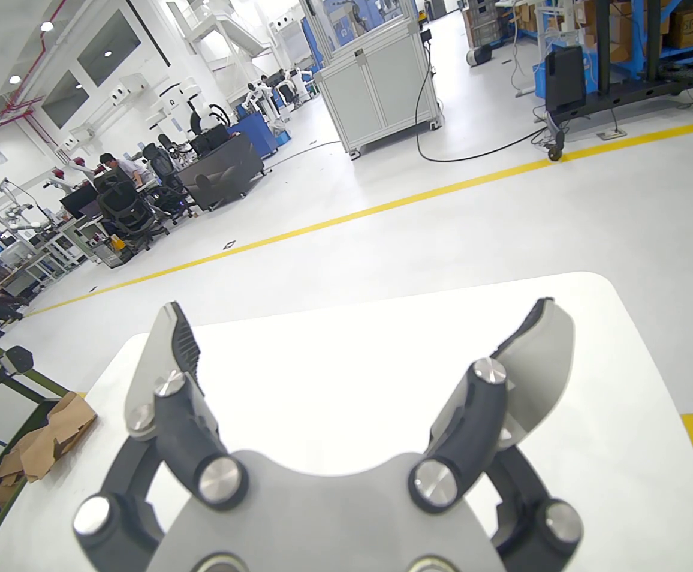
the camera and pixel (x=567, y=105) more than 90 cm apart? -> yes
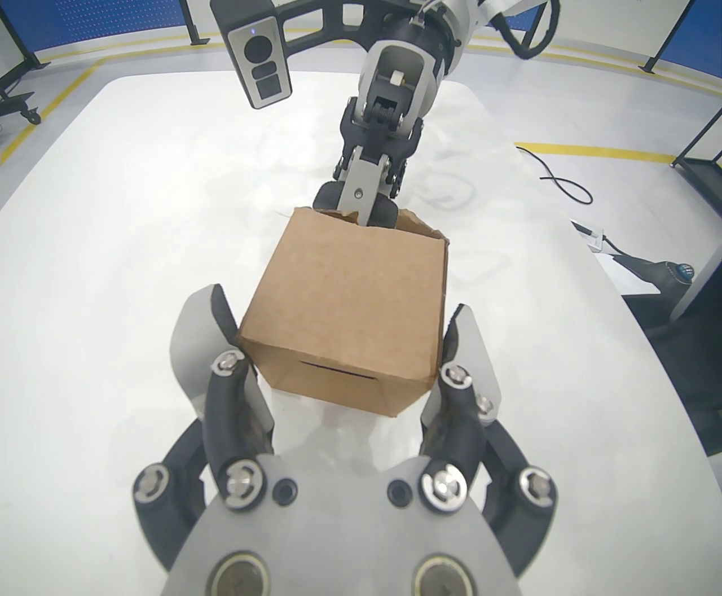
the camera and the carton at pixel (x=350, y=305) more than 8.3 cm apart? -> yes
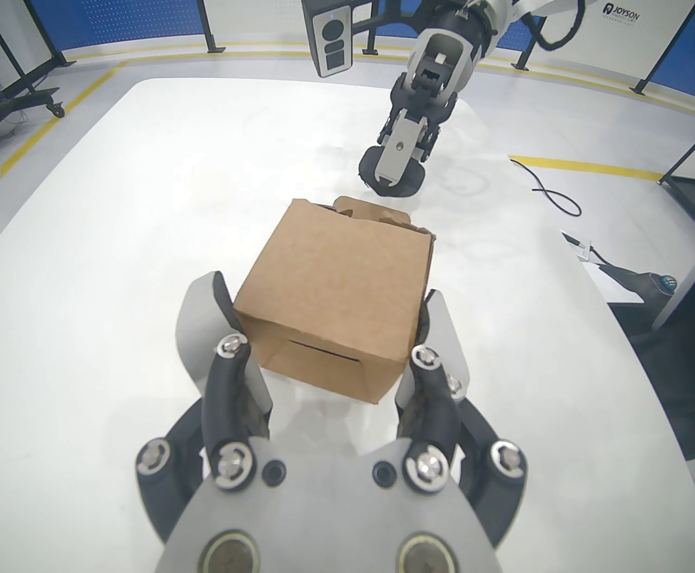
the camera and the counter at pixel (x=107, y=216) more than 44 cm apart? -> no
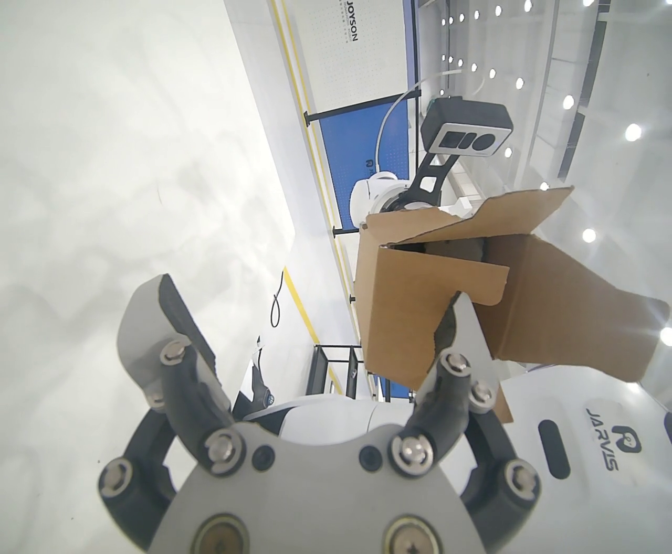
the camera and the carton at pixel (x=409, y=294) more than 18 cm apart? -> no
